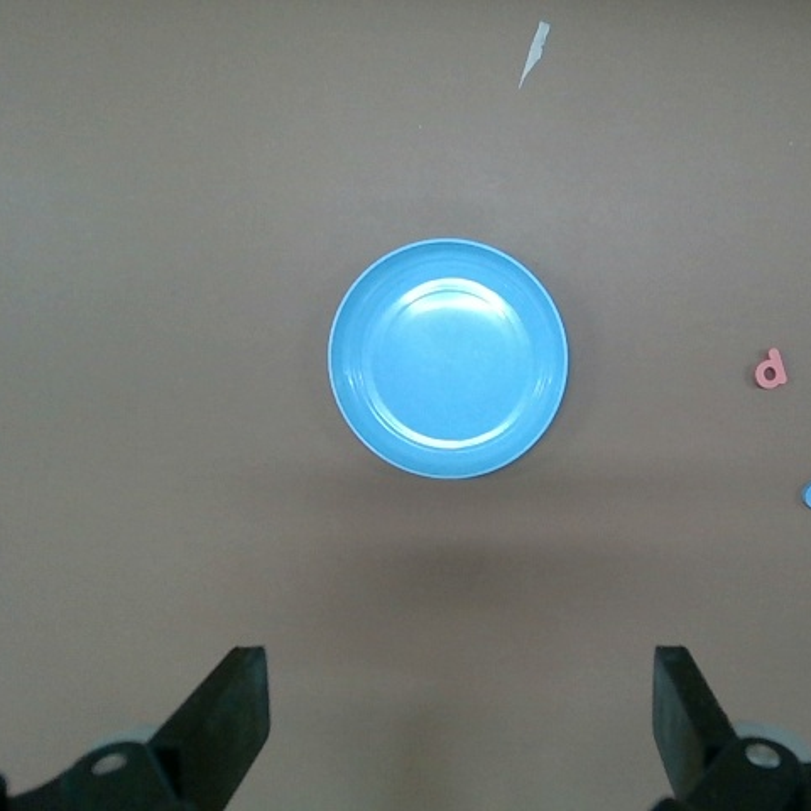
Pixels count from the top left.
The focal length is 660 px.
the blue plate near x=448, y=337 relative to the jaws, all three axes please
Answer in a sentence.
Answer:
Head 3.7 cm left, 9.2 cm up and 39.8 cm forward.
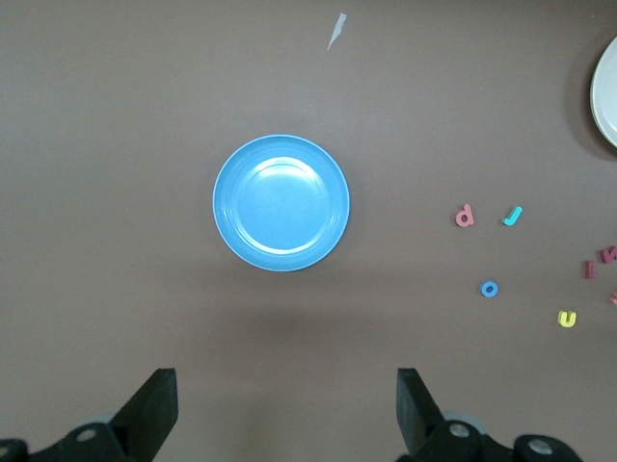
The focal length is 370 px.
the blue plate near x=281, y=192 relative to the jaws, all three axes please
Answer in a sentence.
Answer:
Head 3.4 cm left, 9.0 cm up and 39.8 cm forward.
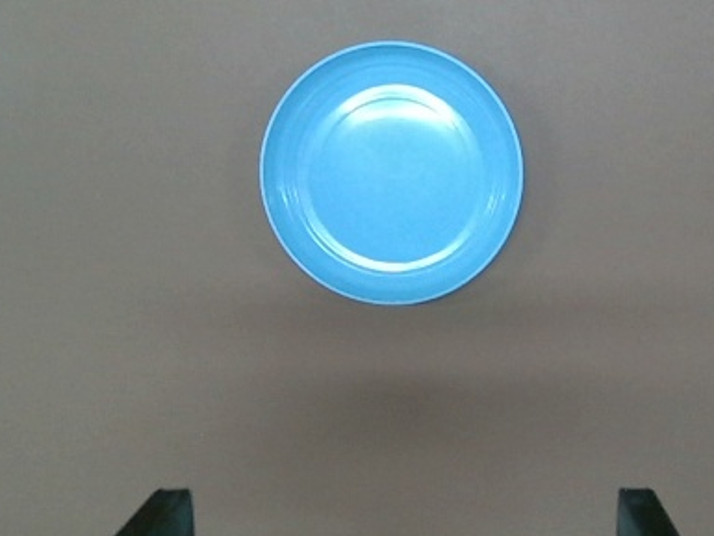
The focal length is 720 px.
the blue plate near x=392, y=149 relative to the jaws, all three axes please
Answer in a sentence.
Answer:
Head 3.7 cm left, 9.2 cm up and 39.8 cm forward.
